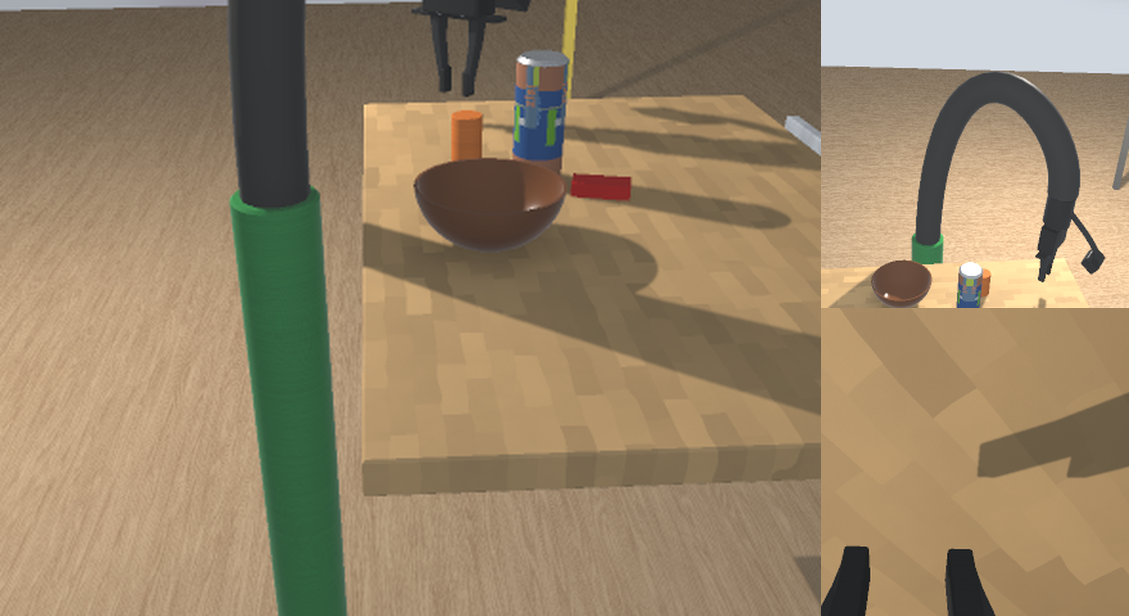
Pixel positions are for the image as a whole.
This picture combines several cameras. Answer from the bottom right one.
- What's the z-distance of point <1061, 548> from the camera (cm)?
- 19.2 cm.
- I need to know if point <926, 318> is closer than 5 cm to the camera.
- No.
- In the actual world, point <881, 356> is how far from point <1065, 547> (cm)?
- 12.5 cm.
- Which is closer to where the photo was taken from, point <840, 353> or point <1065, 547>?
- Point <840, 353>.
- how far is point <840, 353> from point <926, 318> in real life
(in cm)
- 3.2 cm.
